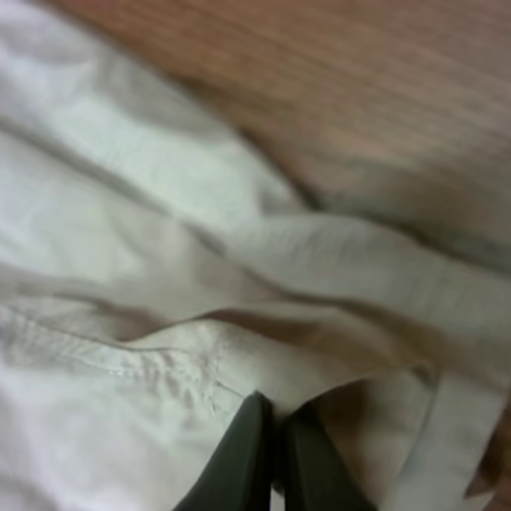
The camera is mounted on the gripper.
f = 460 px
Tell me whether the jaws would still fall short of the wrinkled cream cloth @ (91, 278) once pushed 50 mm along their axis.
yes

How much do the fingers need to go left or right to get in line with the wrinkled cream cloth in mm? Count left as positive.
72

